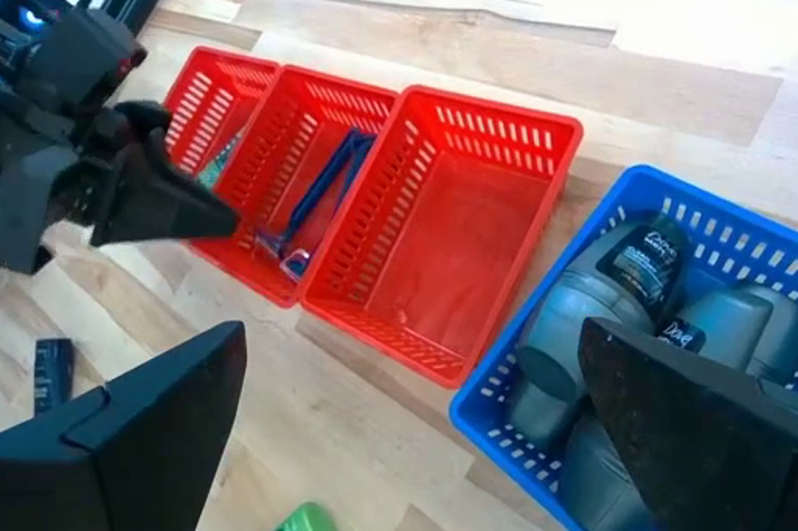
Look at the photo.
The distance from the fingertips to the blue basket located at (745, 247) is 7.7 inches.
